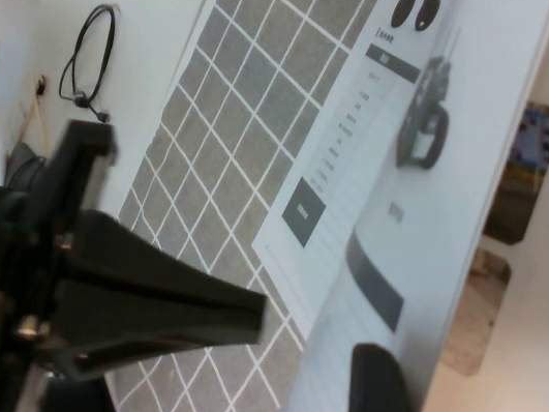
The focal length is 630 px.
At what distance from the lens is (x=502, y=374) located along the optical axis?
0.272 m

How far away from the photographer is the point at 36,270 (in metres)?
0.211

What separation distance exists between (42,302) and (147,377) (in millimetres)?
351

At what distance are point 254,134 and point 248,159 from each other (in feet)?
0.065

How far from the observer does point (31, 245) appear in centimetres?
20.9

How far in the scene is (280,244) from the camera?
41.6cm

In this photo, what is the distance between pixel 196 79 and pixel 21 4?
2.547 ft

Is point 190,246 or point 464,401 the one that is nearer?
point 464,401

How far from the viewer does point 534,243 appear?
27.0 cm

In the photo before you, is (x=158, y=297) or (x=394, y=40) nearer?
(x=158, y=297)

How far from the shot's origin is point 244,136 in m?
0.480

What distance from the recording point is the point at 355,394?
97 mm

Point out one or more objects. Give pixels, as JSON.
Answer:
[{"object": "black cable", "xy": [93, 53]}, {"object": "page", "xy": [460, 167]}]

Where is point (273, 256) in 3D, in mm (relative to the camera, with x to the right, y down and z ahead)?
(-1, 34, 422)

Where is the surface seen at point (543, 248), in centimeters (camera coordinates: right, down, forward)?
(11.1, 1.8, 26.6)

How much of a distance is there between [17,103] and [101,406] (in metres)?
0.620

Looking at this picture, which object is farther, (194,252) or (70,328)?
(194,252)

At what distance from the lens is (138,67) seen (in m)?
0.661
